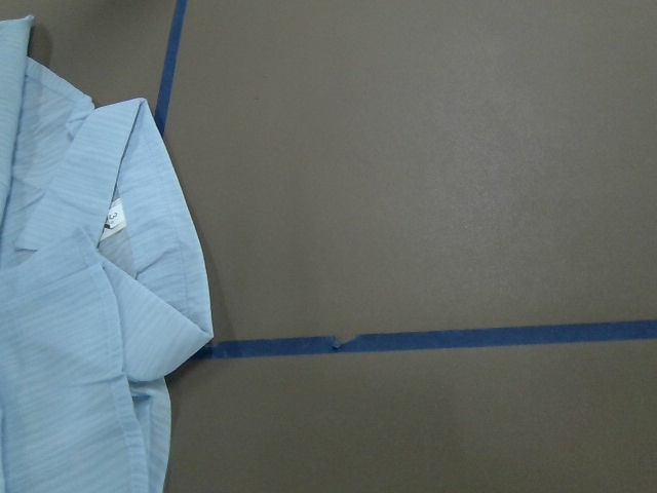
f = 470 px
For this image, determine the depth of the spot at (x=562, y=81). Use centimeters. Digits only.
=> 32.2
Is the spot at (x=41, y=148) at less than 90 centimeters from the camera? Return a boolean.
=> True
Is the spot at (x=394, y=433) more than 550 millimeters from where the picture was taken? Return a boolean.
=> False
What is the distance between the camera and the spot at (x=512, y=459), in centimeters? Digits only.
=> 22.7
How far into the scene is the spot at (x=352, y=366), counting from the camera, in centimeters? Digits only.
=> 25.6
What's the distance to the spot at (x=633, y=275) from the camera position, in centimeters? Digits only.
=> 25.8
